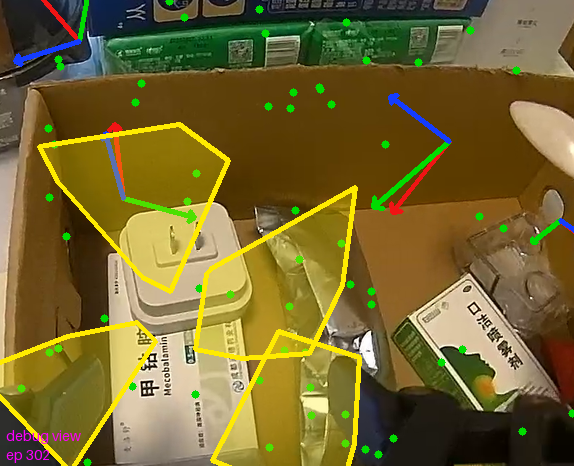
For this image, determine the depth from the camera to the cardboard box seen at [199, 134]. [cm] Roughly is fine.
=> About 27cm.
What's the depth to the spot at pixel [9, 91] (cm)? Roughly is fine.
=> About 30cm.
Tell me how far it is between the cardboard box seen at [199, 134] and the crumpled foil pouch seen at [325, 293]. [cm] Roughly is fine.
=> About 10cm.
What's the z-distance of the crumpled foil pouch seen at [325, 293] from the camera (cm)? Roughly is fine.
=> About 27cm.
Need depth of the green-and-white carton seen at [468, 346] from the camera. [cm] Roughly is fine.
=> About 29cm.
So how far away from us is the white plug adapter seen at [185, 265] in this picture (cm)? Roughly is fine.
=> About 28cm.
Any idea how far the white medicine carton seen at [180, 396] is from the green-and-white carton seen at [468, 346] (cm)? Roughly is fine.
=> About 16cm.
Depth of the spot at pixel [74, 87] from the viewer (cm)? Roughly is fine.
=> About 23cm.
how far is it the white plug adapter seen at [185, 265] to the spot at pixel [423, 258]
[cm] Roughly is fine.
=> About 16cm.
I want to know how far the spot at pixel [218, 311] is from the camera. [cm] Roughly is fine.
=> About 28cm.
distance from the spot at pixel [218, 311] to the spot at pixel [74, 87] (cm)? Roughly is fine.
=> About 13cm.
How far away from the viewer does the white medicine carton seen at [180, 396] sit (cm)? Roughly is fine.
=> About 26cm.
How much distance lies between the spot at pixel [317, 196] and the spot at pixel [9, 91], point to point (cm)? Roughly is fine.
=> About 20cm.
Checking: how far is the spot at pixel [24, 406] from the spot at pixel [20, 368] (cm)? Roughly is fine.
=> About 8cm.
